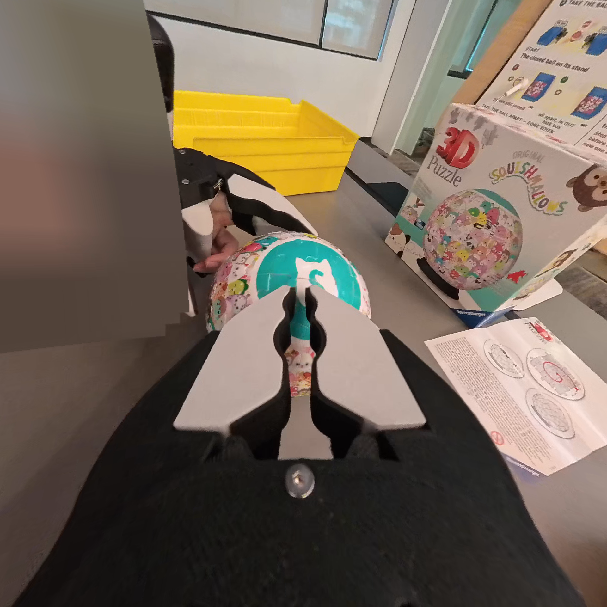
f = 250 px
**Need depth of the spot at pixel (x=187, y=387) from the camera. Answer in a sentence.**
The distance between the lens and the spot at pixel (x=187, y=387) is 2.9 inches.

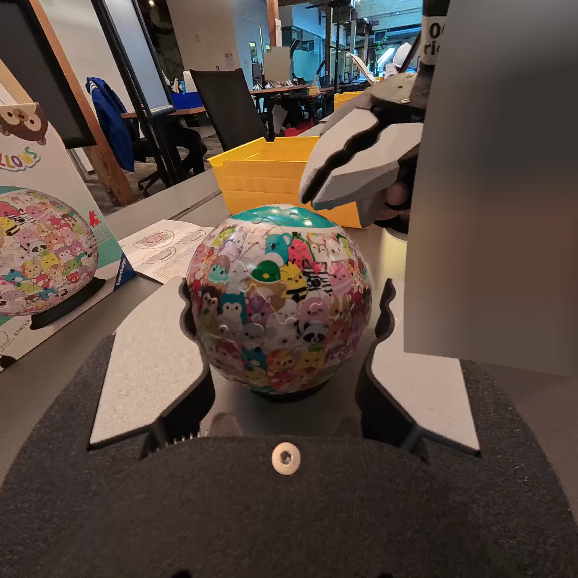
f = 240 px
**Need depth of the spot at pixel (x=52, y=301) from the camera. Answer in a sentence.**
The distance between the lens and the spot at pixel (x=52, y=301) is 10.0 inches.

